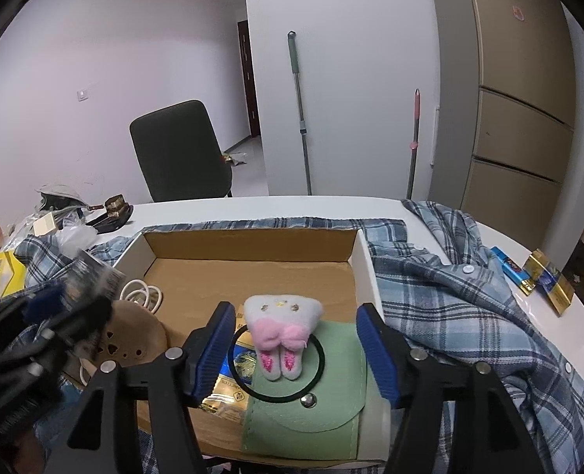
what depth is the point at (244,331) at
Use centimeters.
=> The point at (244,331) sits about 15.8 cm away.
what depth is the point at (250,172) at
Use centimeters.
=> The point at (250,172) sits about 266.2 cm away.
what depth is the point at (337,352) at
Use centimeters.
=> The point at (337,352) sits about 14.0 cm away.
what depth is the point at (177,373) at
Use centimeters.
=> The point at (177,373) sits about 6.5 cm away.
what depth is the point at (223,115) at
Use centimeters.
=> The point at (223,115) sits about 303.1 cm away.
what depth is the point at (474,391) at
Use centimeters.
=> The point at (474,391) sits about 4.9 cm away.
